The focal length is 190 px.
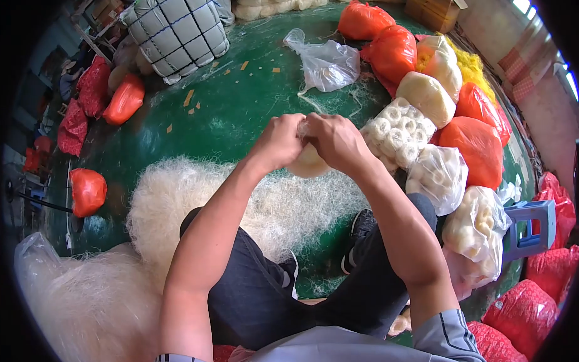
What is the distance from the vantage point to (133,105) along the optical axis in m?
1.06

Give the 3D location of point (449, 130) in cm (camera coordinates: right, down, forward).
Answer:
(85.4, -27.6, 73.1)

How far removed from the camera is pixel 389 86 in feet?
3.04

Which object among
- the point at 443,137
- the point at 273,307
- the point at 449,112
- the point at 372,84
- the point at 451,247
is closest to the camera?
the point at 273,307

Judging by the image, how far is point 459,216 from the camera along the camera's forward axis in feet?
1.98

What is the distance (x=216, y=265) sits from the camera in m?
0.27

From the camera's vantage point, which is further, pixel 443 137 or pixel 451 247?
pixel 443 137

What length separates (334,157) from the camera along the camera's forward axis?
11.34 inches

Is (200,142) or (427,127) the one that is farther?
(200,142)

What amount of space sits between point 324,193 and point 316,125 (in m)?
0.57

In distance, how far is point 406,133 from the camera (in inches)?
27.89

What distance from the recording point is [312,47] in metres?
0.96

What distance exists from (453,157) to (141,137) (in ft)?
6.00

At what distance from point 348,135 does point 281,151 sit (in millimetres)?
107

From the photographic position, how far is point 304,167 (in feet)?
1.23

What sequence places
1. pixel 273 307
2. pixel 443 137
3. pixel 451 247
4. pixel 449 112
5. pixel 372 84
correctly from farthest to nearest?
pixel 372 84
pixel 443 137
pixel 449 112
pixel 451 247
pixel 273 307

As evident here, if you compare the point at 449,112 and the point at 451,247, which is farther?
the point at 449,112

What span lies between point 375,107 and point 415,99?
0.24m

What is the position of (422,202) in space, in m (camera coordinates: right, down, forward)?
(0.264, 0.042, 0.314)

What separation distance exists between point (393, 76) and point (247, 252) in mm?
1105

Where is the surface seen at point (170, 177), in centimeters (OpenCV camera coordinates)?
(-48.0, -1.5, 66.7)

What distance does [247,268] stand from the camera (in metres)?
0.35

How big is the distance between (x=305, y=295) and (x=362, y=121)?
0.91 meters
